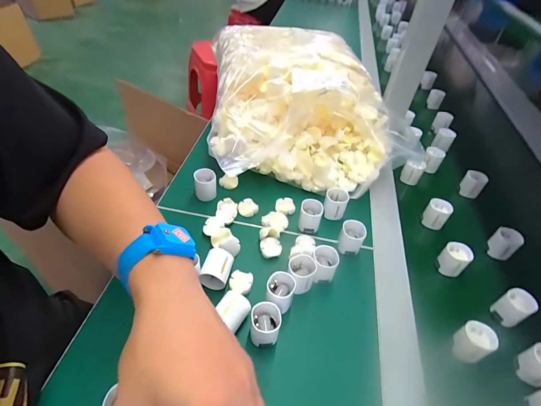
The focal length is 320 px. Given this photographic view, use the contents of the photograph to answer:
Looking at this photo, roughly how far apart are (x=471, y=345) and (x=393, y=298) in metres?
0.165

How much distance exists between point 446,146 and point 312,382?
493mm

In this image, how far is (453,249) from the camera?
1.352 feet

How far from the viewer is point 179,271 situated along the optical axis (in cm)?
25.0

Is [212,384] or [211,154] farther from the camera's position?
[211,154]

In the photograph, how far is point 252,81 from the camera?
0.458m

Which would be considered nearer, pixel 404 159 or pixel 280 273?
pixel 280 273

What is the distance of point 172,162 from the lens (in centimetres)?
100.4

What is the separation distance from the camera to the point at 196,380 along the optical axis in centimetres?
18.7

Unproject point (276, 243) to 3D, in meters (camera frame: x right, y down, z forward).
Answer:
(0.007, 0.050, 0.404)

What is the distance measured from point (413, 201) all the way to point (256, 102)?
345mm

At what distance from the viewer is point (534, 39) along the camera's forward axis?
1.592 meters

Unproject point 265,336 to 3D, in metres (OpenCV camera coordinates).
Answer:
(-0.005, 0.125, 0.302)

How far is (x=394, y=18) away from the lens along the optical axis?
4.596 feet

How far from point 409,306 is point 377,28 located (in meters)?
1.199

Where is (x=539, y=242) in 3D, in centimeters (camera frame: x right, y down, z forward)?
(59.8, 8.7, 71.8)

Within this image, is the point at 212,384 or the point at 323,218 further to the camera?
the point at 323,218

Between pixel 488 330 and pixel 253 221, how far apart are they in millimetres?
289

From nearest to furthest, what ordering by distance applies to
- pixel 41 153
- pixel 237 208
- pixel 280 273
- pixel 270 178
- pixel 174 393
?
pixel 174 393, pixel 41 153, pixel 280 273, pixel 237 208, pixel 270 178

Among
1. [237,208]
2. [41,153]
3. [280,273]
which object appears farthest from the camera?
[237,208]

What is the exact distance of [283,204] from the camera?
461 mm

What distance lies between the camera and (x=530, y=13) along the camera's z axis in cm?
185.6

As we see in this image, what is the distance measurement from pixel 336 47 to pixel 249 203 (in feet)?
1.082
